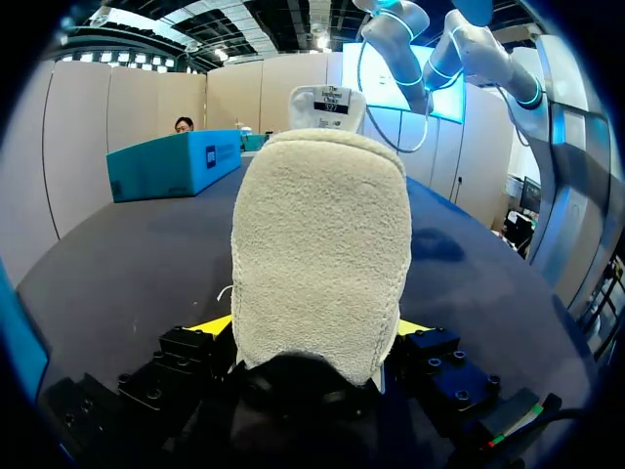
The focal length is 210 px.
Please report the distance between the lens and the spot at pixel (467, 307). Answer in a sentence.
That's 5.9in.

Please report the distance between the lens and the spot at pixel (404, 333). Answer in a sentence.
That's 3.0in.

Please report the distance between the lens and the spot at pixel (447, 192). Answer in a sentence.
That's 77.7in.

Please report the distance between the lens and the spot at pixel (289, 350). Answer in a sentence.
That's 2.4in.

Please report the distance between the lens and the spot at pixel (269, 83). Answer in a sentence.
That's 73.9in.

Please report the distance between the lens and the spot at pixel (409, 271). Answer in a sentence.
That's 7.9in.

